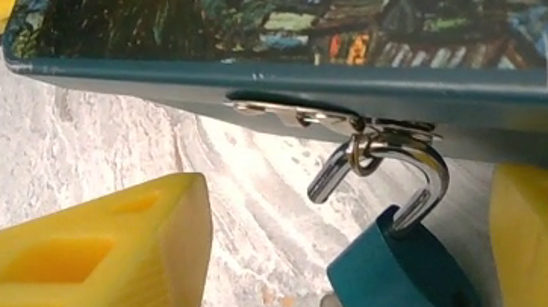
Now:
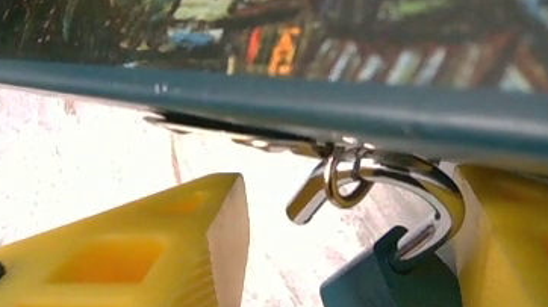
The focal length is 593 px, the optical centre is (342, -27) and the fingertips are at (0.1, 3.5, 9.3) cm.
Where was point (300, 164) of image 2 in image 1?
[318, 150]
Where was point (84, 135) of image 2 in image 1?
[82, 139]
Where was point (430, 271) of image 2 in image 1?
[419, 233]
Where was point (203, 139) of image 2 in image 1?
[206, 138]
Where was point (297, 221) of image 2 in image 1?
[316, 200]
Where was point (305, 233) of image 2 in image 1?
[315, 211]
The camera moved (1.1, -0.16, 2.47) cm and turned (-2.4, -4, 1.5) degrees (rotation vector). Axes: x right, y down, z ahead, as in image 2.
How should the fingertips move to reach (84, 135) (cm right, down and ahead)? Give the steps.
In image 1: (82, 139)
Lens distortion: small
Without the rotation = (82, 139) rotated by (2.4, 4, -1.5) degrees = (136, 114)
Disparity in x = 136 - 84 = 52 px
Pixels from centre = 136 - 342 = -206 px
Depth = (focal length * move right - pixels from centre * move ahead) / disparity = (593 * 1.1 - (-206) * 2.47) / 52 = (652.3 - (-508.82)) / 52 = 1161.12 / 52 = 22.3 cm
Right of the camera = (x - centre x) * depth / focal length = (84 - 342) * 22.3 / 593 = -9.7 cm
Down from the camera = (y - centre y) * depth / focal length = (135 - (-27)) * 22.3 / 593 = 6.1 cm
From the fingertips = (right, down, depth) - fingertips = (-9.7, 6.1, 22.3) - (0.1, 3.5, 9.3) = (-9.8, 2.6, 13.0) cm
Between the fingers? no
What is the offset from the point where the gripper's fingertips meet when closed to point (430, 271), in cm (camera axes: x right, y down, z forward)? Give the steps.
In image 1: (419, 233)
Lens distortion: small
Without the rotation = (419, 233) rotated by (2.4, 4, -1.5) degrees = (466, 204)
Disparity in y = 204 - 271 = -67 px
Pixels from centre = 204 - (-27) = 231 px
Depth = (focal length * move down - pixels from centre * move ahead) / disparity = (593 * (-0.16) - 231 * 2.47) / (-67) = (-94.88 - 570.57) / (-67) = -665.45 / (-67) = 9.9 cm
Right of the camera = (x - centre x) * depth / focal length = (430 - 342) * 9.9 / 593 = 1.5 cm
Down from the camera = (y - centre y) * depth / focal length = (271 - (-27)) * 9.9 / 593 = 5.0 cm
From the fingertips = (right, down, depth) - fingertips = (1.5, 5.0, 9.9) - (0.1, 3.5, 9.3) = (1.4, 1.5, 0.6) cm
Between the fingers? maybe
